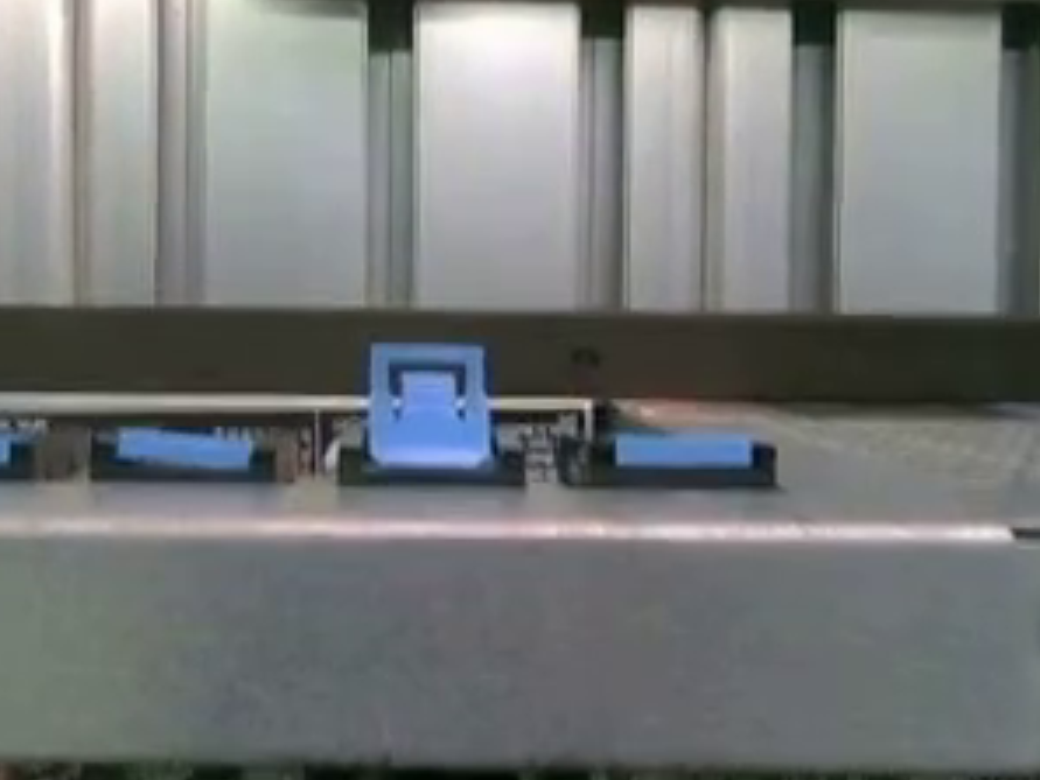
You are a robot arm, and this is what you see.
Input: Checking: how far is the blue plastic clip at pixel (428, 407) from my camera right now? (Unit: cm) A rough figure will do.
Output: Approximately 13 centimeters.
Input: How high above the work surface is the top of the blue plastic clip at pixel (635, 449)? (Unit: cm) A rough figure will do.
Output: It reaches 15 centimeters.
